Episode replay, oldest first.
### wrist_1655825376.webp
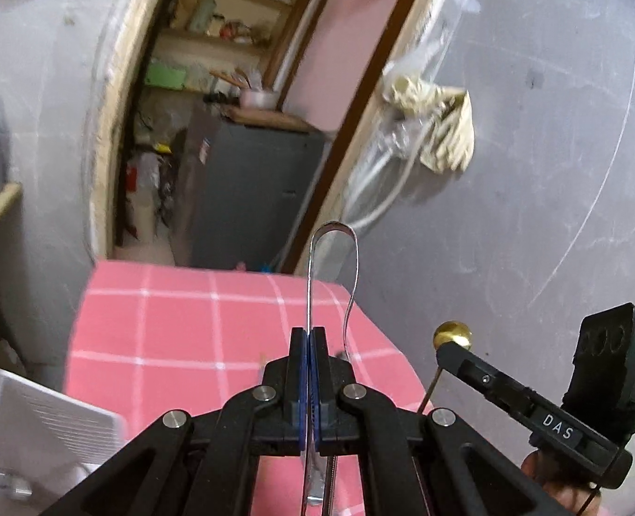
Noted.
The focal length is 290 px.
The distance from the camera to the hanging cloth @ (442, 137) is 65.2 cm.
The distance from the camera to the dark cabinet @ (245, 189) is 114.1 cm.
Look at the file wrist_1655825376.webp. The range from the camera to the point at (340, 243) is 102.8 cm.
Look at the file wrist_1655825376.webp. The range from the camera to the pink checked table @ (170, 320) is 33.5 cm.
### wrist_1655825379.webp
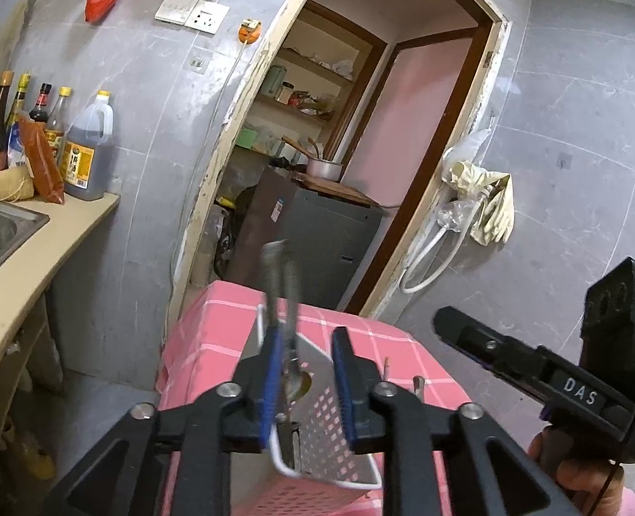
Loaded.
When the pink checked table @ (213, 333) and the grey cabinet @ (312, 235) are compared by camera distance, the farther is the grey cabinet.
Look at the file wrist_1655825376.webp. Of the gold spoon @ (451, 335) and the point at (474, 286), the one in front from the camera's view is the gold spoon @ (451, 335).
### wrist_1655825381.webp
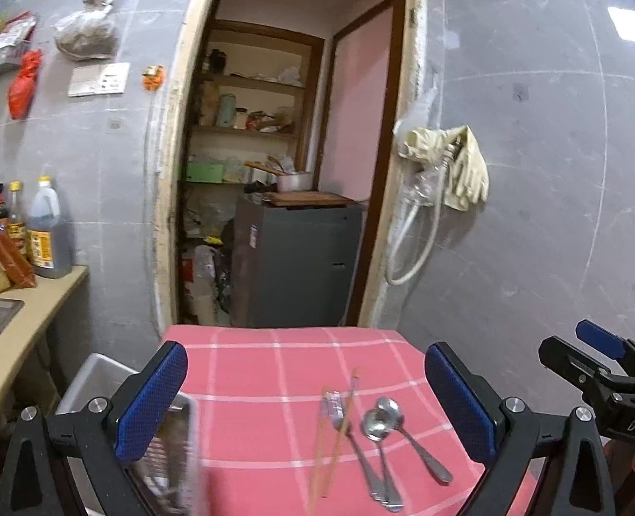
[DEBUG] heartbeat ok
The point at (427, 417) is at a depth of 34.1 cm.
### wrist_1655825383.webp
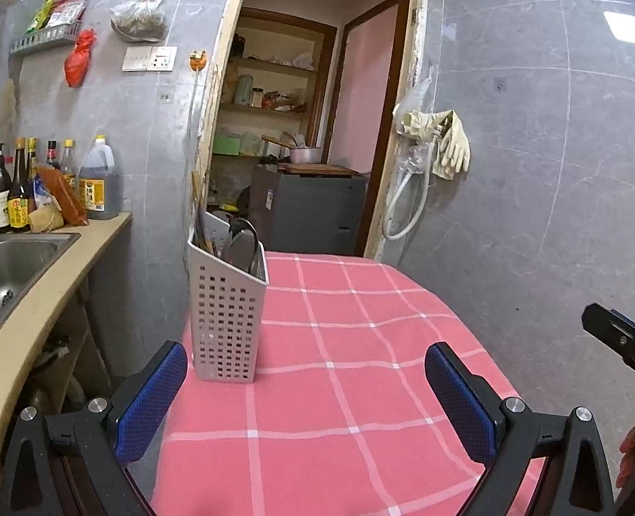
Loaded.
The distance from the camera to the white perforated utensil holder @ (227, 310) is 26.2 cm.
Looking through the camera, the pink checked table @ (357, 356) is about 38.7 cm away.
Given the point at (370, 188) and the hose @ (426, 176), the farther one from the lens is the point at (370, 188).
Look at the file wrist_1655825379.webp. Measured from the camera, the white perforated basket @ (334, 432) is 17.8 cm away.
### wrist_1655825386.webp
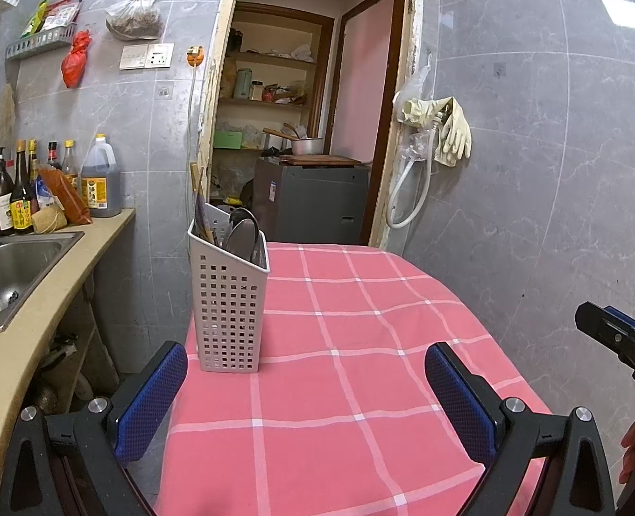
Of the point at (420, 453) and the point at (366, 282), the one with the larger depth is the point at (366, 282).
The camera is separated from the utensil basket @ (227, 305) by 26.7 cm.
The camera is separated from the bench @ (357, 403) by 28.0 cm.
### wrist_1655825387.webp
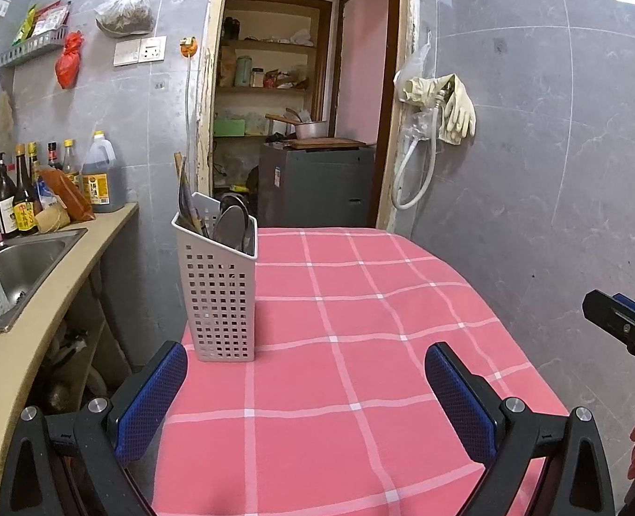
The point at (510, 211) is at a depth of 71.4 cm.
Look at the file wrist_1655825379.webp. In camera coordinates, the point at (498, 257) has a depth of 80.4 cm.
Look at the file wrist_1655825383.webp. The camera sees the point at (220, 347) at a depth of 27.9 cm.
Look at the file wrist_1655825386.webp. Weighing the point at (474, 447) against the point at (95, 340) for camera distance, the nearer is the point at (474, 447).
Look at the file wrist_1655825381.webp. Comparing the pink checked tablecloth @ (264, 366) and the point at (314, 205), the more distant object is the point at (314, 205).
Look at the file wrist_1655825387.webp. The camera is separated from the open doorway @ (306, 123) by 155.5 cm.
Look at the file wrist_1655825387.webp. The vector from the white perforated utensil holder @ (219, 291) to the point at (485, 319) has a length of 40.4 cm.
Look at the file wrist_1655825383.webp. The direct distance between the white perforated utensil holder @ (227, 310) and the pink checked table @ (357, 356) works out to 21.0 cm.
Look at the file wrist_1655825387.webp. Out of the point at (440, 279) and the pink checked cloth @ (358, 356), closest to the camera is the pink checked cloth @ (358, 356).
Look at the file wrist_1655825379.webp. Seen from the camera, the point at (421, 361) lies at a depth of 52.0 cm.
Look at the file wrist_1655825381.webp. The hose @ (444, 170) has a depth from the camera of 74.8 cm.
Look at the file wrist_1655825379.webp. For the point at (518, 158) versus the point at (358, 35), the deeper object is the point at (358, 35).
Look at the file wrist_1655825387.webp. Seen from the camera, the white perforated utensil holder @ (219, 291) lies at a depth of 26.1 cm.
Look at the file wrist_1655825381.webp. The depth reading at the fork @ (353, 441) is 30.6 cm.
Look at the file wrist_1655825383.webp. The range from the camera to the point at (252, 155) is 201.6 cm.
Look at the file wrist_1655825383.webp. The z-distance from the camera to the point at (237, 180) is 207.3 cm.
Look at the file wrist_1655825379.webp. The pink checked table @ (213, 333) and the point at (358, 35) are 219.3 cm apart.
